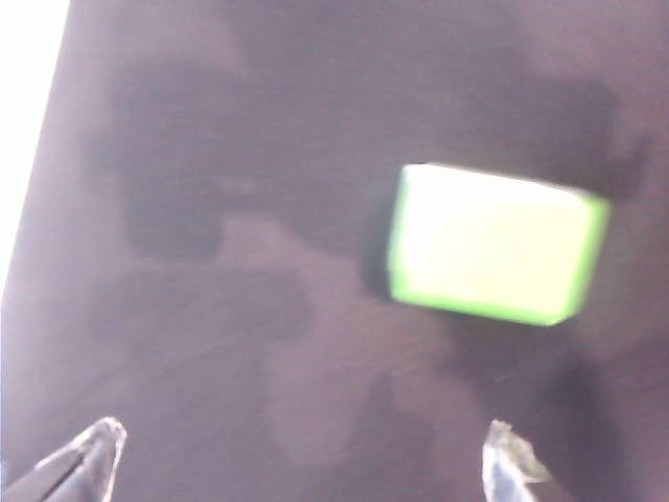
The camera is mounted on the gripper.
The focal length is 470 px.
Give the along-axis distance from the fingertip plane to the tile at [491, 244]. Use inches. 1.8 in
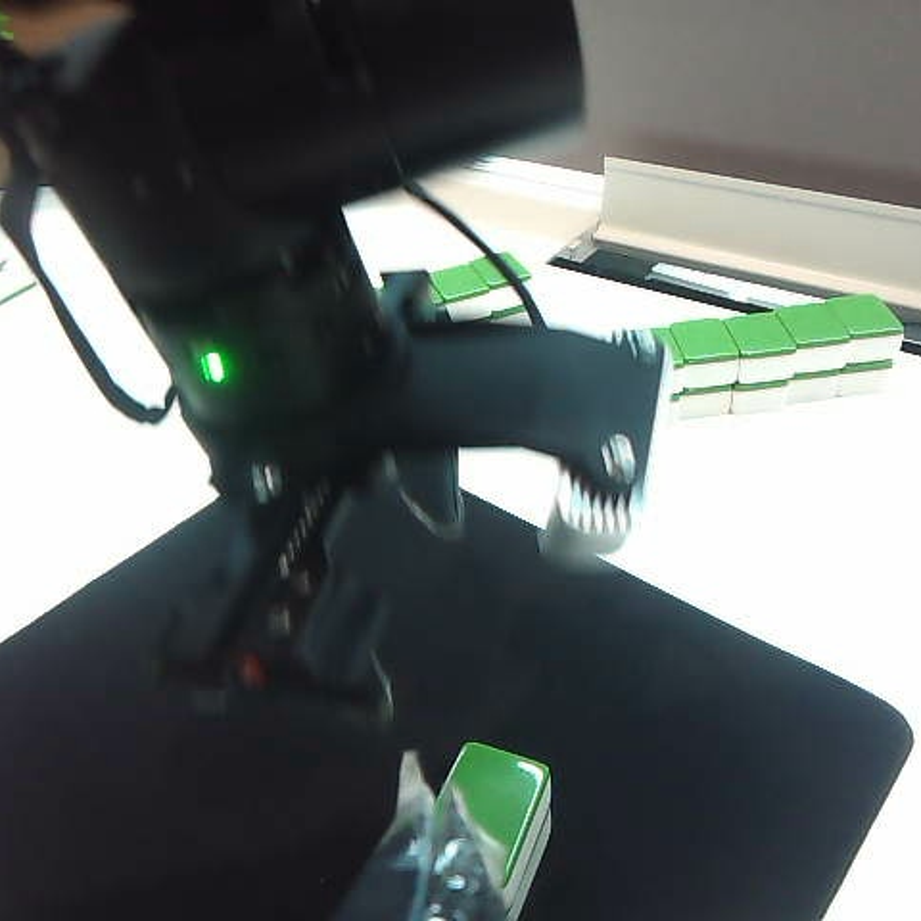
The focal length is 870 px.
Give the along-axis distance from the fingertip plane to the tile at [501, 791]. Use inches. 5.3 in
